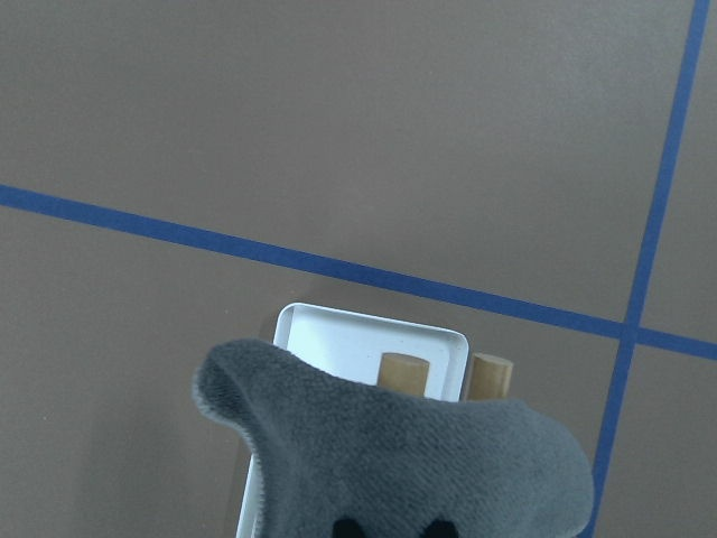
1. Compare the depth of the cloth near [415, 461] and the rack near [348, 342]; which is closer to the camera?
The cloth
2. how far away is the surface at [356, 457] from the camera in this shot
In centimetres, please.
13.3 cm
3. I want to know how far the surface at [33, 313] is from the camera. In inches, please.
10.3 in
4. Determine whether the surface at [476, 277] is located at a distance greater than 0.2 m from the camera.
Yes
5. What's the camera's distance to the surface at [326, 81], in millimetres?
279 mm
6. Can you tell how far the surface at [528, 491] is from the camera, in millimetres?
145 mm
